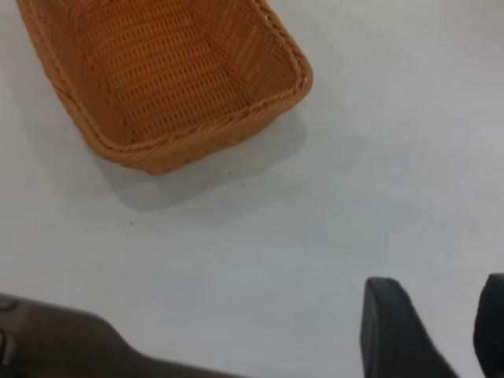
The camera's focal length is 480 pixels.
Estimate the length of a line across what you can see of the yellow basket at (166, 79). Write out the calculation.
Real span: about 21.3 cm
Edge pixels: (53, 87), (311, 87)
Apparent span = 311 - 53 = 258 px
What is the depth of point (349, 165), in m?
0.476
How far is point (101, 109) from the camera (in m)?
0.465
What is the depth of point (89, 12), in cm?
53.1
